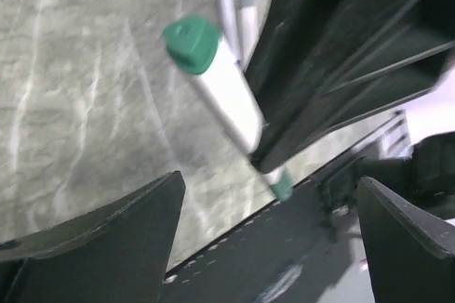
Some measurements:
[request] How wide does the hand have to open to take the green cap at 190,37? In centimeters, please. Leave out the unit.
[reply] 1.1
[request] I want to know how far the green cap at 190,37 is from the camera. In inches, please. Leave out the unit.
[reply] 3.0
